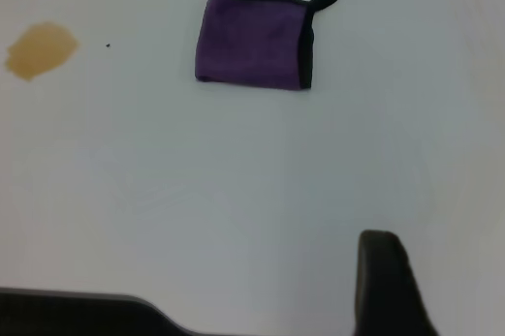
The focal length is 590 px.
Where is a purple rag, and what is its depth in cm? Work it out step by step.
Location: (252, 49)
Edge pixels: (200, 29), (313, 39)
Size in the image = √((313 - 200)² + (39 - 29)²) = 113 px
Actual size ≈ 11.4 cm
Distance = focal length · actual size / size in the image = 590 · 11.4 / 113 = 59.5 cm
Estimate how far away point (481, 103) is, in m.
0.562
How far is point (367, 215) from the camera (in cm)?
50.2
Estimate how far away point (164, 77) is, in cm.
57.6
